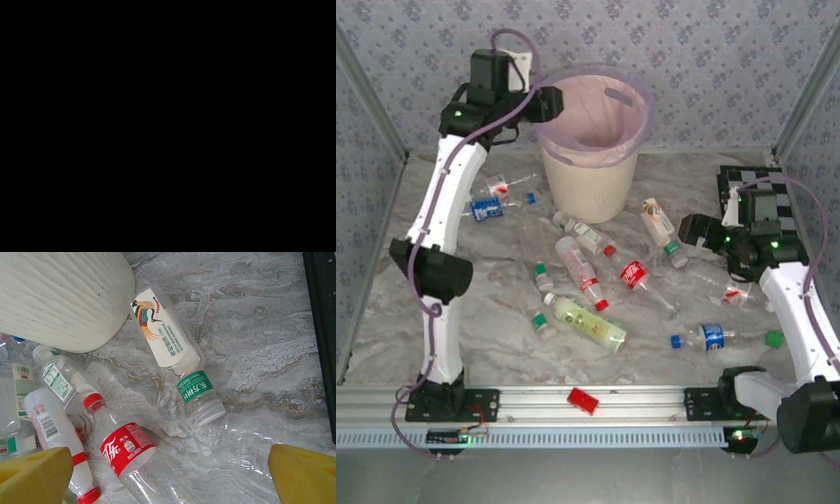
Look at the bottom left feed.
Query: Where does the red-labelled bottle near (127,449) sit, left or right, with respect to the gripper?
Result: Hmm, left.
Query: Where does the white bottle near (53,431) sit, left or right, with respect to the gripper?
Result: Hmm, left.
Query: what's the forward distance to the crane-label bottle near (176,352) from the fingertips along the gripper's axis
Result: 17.1 centimetres from the fingertips.
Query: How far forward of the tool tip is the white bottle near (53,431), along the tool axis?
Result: 18.5 centimetres or so.
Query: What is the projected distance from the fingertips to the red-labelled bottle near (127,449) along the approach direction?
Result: The red-labelled bottle near (127,449): 12.5 centimetres.
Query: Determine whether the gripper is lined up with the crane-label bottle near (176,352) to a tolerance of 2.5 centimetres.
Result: yep
